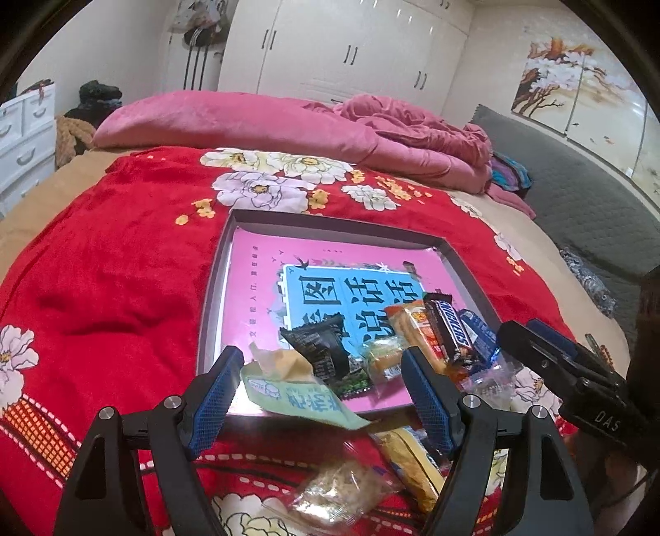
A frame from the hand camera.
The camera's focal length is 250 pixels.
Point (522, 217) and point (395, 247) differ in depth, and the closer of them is point (395, 247).
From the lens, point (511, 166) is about 116 cm away.
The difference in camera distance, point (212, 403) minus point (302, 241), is -23 cm.
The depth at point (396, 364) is 18 cm.
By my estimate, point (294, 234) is 31 cm from the camera.
